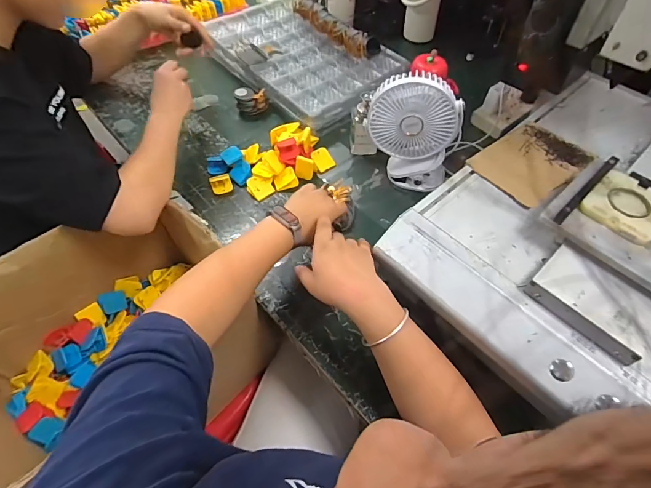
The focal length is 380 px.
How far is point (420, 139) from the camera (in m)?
0.61
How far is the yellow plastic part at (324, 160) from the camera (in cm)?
73.2
